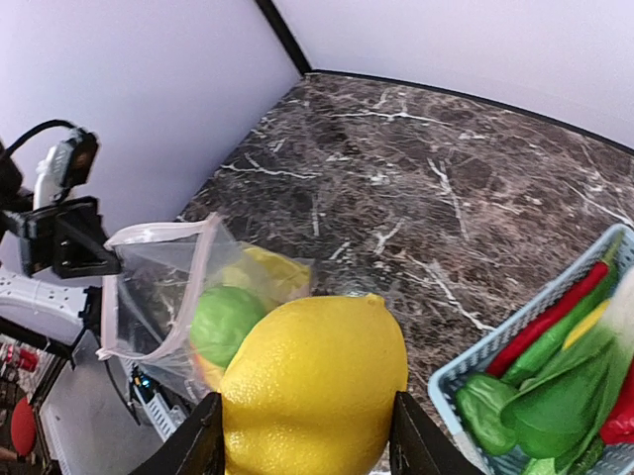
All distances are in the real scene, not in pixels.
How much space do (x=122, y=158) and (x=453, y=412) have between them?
2.458 feet

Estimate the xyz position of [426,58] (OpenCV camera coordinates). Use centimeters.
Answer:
(23.6, -35.7, 58.3)

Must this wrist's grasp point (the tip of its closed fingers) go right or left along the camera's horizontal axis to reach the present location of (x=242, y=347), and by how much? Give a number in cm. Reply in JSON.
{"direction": "left", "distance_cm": 2.1}

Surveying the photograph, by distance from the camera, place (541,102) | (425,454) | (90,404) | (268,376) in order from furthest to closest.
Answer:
(90,404) → (541,102) → (268,376) → (425,454)

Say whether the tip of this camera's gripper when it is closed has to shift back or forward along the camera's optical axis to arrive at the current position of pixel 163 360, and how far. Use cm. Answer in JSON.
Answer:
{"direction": "forward", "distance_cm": 16.0}

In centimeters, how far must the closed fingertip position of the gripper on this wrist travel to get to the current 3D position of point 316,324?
2.7

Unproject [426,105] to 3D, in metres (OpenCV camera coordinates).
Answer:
(0.230, -0.258, 0.598)

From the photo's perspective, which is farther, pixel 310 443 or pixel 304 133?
pixel 304 133

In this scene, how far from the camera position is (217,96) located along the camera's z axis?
0.76 metres

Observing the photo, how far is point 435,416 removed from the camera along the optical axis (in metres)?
0.35

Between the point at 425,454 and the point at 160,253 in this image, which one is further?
the point at 160,253

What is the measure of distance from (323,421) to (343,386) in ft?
0.04

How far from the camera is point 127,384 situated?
22.71 inches

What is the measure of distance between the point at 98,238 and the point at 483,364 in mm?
419

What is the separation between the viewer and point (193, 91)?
711 mm

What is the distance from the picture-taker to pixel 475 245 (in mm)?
431

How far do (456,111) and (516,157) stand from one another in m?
0.16

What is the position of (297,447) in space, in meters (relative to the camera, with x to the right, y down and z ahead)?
(-0.003, 0.056, 0.078)

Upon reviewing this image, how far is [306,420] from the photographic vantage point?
0.265 feet

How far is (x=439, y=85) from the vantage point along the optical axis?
0.62 meters

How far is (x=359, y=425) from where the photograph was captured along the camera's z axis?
0.272 feet

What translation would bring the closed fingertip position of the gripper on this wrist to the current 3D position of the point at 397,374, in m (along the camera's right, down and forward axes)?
(0.027, -0.011, 0.001)

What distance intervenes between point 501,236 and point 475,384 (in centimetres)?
22.1

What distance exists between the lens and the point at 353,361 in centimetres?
8.9

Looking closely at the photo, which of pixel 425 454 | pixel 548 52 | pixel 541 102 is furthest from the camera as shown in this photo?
pixel 541 102

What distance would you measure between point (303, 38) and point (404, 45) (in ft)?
1.00

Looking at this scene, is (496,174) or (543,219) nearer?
(543,219)
